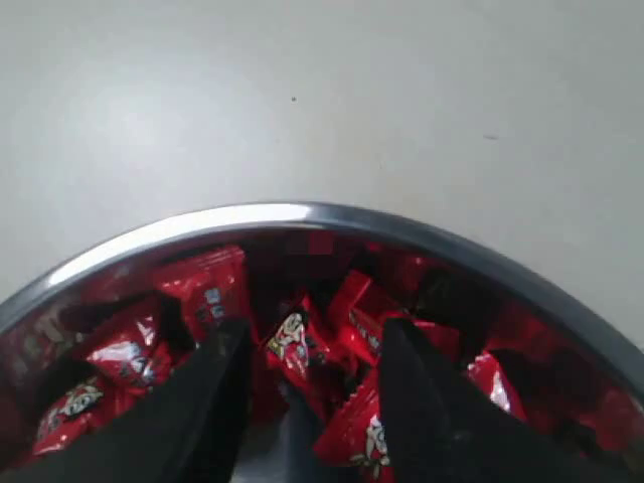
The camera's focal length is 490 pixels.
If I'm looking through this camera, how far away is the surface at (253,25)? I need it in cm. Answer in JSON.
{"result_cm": 22.2}
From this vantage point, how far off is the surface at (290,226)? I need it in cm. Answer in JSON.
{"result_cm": 14.1}
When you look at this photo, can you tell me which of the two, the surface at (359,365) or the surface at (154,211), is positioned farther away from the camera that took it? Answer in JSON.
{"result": "surface at (154,211)"}
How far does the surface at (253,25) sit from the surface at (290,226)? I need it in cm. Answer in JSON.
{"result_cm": 12.2}
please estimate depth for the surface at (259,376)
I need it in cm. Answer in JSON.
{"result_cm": 14.5}
